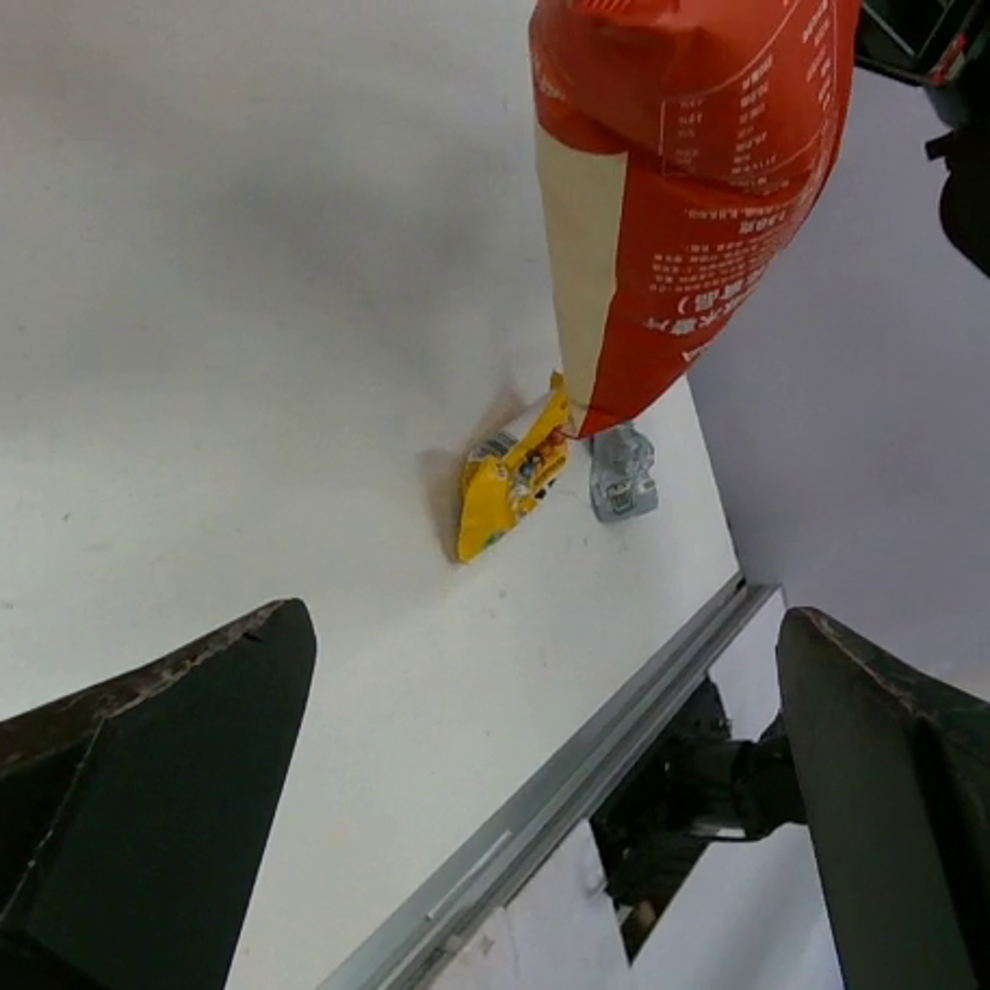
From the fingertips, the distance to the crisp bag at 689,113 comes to 16.8 cm.
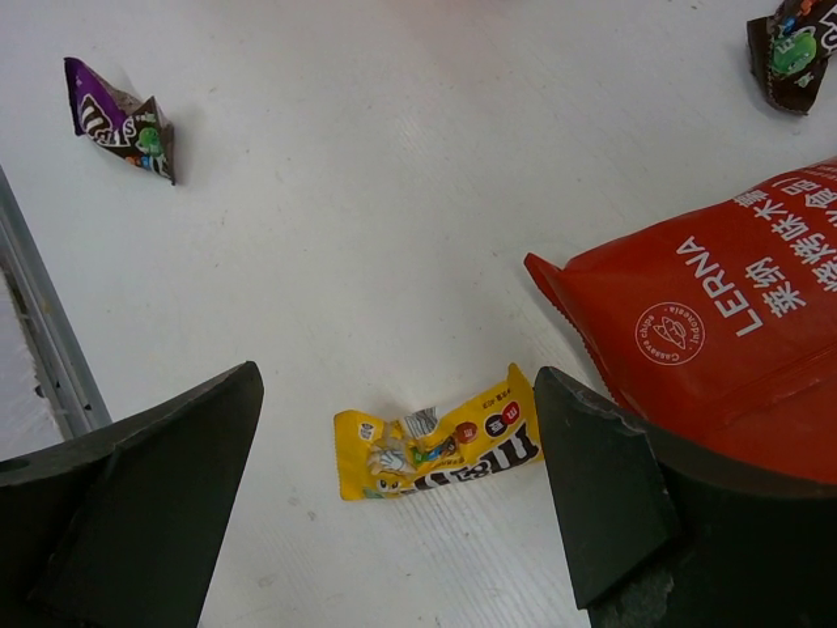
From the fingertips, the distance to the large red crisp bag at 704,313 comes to 13.2 cm.
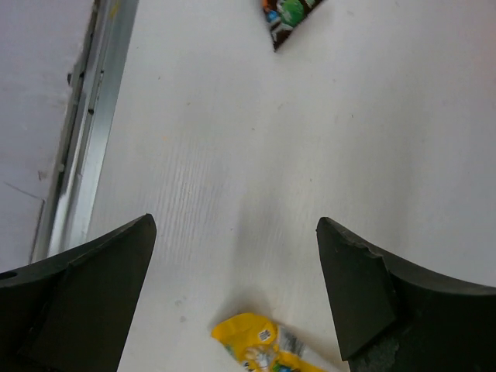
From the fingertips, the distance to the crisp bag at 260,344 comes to 14.8 cm.
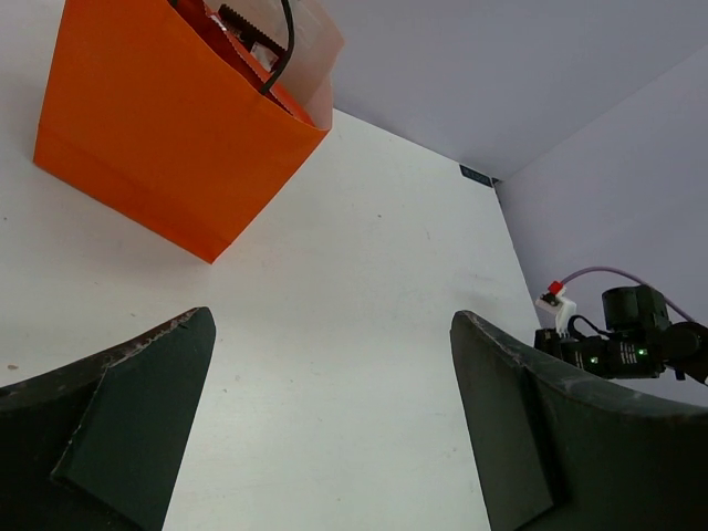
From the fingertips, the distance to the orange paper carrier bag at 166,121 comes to 28.0 cm.
